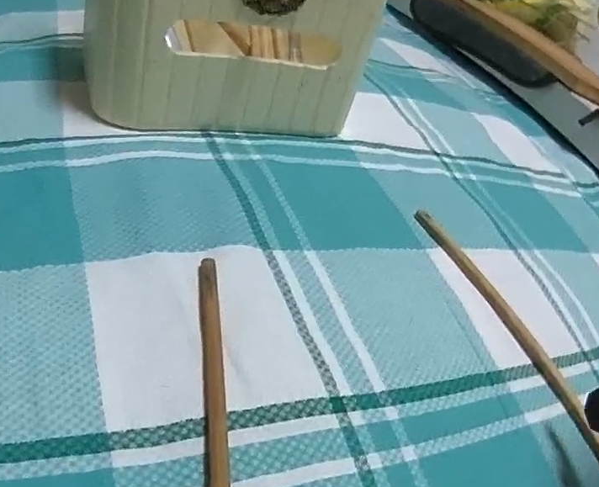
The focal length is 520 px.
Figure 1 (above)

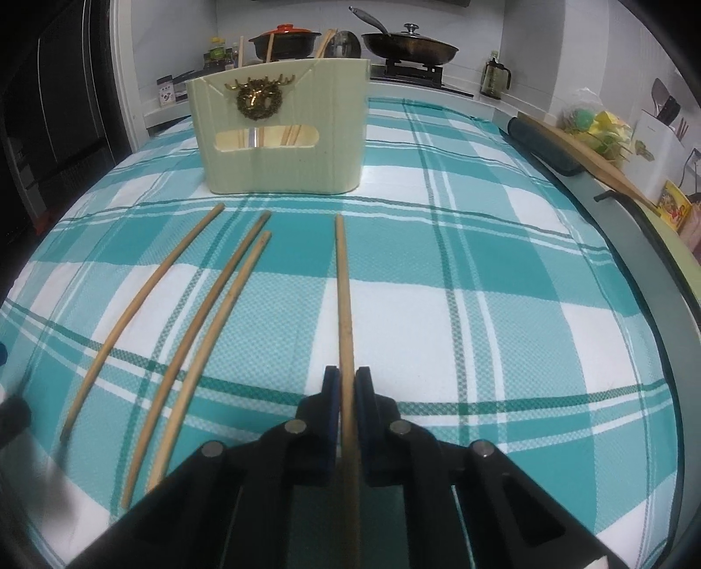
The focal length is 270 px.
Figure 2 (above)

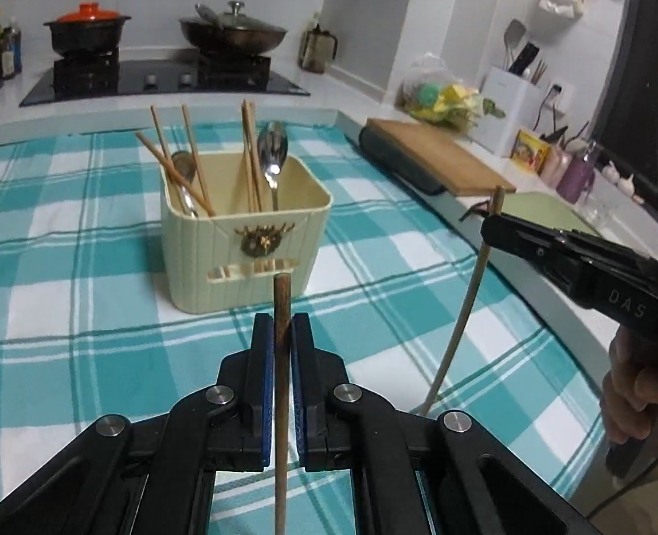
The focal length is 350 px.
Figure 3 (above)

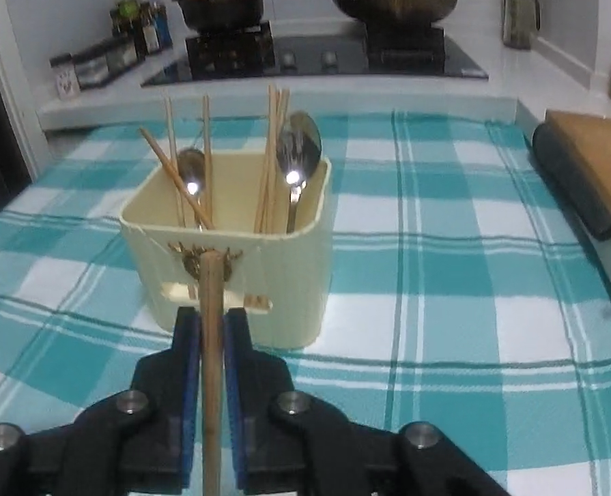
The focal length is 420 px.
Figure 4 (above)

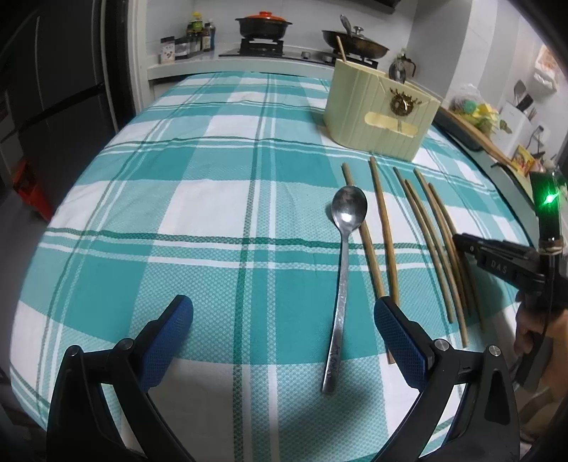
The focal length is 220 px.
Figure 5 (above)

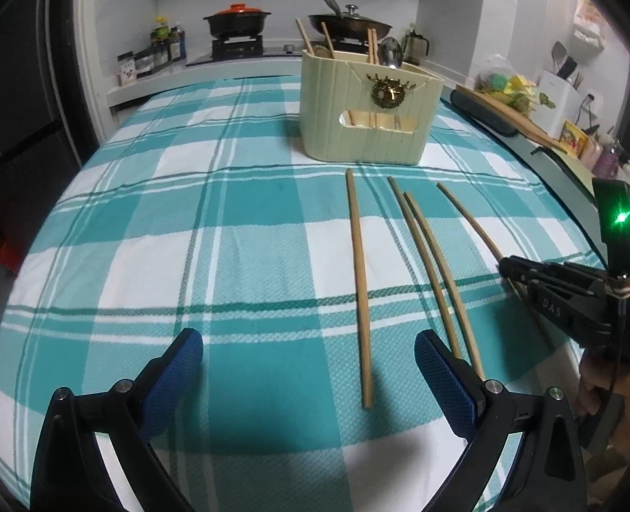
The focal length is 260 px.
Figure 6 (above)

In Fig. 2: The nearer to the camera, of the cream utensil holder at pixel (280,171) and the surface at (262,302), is the surface at (262,302).
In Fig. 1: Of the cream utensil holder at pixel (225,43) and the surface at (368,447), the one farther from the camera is the cream utensil holder at pixel (225,43).
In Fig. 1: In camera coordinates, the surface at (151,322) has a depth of 176 mm.
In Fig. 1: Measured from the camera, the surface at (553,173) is 444 mm away.
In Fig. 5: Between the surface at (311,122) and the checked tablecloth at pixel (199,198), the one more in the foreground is the checked tablecloth at pixel (199,198).
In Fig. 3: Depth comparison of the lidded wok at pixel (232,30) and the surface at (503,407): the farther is the lidded wok at pixel (232,30).
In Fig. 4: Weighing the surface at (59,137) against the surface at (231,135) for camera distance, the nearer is the surface at (231,135).
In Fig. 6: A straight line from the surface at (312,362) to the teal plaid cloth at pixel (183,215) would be 176 mm long.
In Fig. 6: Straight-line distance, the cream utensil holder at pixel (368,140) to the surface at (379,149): 20 mm.
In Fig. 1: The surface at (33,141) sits 243 mm from the camera.
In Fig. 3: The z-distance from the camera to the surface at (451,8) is 864 mm.
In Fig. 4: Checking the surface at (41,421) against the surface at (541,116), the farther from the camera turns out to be the surface at (541,116).
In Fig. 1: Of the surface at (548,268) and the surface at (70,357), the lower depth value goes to the surface at (70,357).
